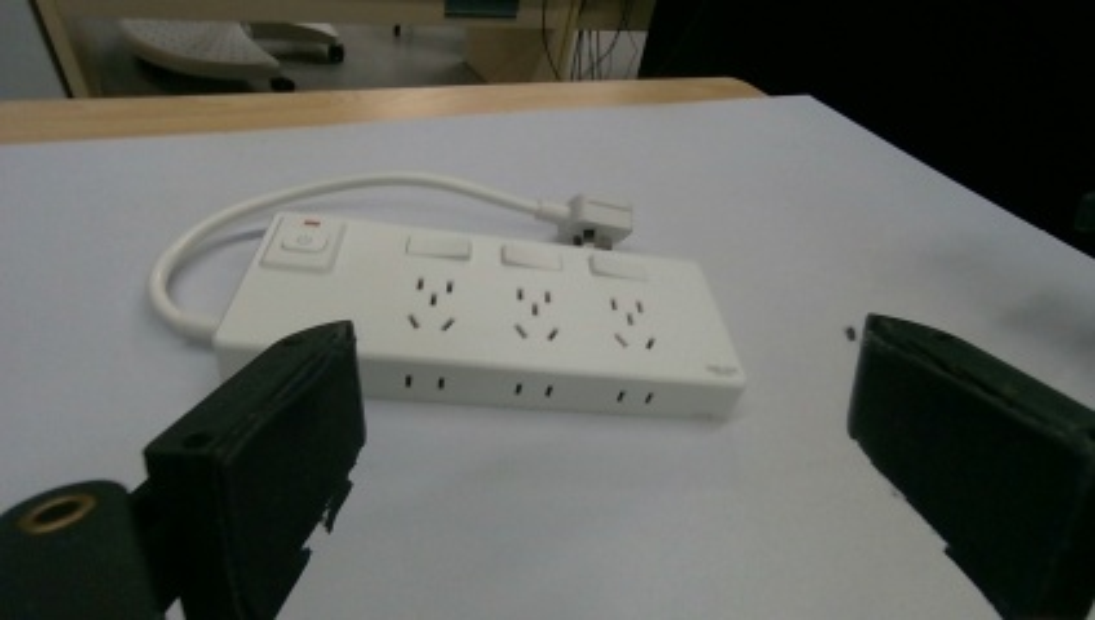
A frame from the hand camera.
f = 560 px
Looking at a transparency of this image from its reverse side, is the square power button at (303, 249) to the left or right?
right

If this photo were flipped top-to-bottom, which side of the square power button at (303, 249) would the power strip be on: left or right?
right

